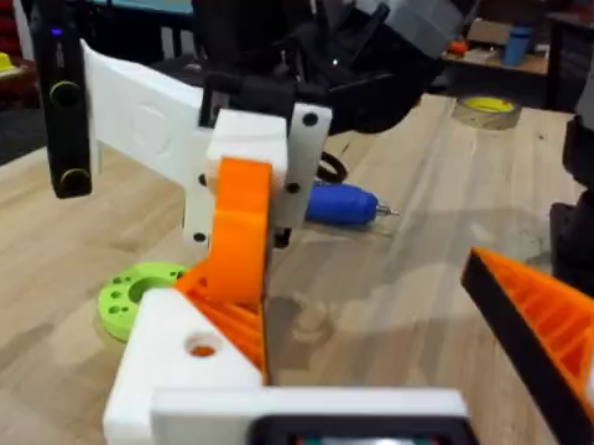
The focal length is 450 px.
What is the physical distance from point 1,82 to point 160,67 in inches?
31.28

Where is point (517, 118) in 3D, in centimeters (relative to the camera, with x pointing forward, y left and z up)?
(81.1, -37.8, 18.0)

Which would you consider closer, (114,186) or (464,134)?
(114,186)

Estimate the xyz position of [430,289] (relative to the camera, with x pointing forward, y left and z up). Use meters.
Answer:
(0.439, -0.125, -0.064)

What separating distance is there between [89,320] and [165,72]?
579 mm

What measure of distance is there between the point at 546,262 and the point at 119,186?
0.505m

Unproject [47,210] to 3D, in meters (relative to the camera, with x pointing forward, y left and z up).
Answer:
(0.521, 0.301, 0.014)

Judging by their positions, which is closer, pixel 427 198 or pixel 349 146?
pixel 427 198

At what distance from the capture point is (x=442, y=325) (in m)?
0.399

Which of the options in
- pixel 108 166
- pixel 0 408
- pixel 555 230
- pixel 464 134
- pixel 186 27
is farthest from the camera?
pixel 186 27

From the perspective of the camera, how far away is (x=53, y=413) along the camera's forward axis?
0.303 meters

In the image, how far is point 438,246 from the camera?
499 mm

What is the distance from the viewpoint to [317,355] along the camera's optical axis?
364 millimetres

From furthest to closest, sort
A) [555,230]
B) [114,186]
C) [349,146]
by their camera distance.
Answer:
[349,146], [114,186], [555,230]

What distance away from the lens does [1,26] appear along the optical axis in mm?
3263

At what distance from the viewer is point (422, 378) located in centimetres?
35.1

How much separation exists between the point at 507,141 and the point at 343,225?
386 mm

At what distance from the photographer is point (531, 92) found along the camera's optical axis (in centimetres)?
193.0

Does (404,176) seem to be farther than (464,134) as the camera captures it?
No

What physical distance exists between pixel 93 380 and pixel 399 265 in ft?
0.991

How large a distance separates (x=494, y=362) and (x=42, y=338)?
367mm

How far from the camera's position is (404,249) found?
49.1 centimetres

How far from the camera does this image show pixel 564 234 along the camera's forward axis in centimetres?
48.8
